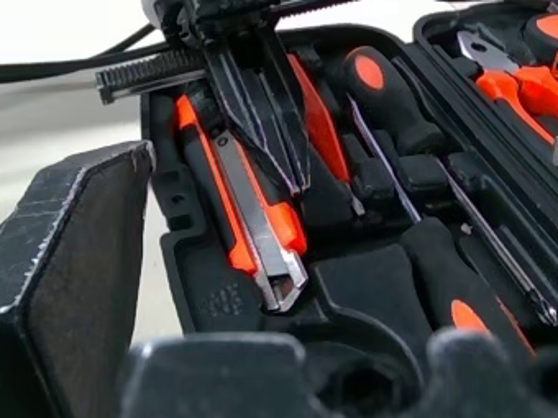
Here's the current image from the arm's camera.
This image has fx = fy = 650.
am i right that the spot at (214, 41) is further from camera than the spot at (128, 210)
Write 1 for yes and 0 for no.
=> 1
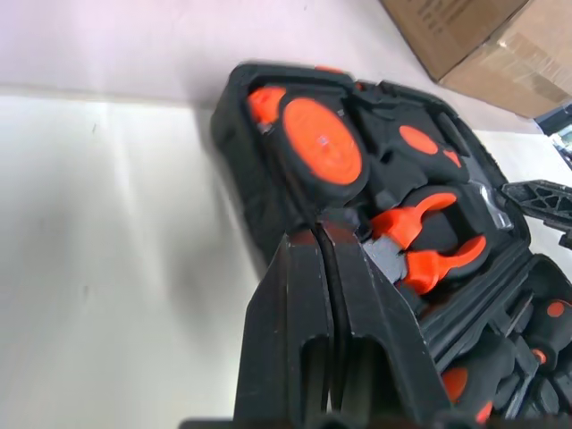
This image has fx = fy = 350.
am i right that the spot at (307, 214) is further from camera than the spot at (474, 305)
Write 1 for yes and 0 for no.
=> 0
